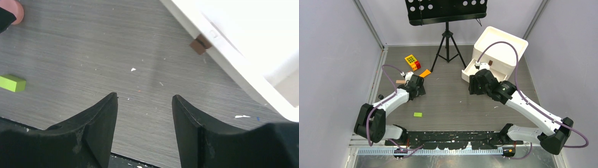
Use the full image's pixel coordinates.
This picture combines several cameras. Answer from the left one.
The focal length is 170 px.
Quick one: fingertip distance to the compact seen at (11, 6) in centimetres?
39.9 centimetres.
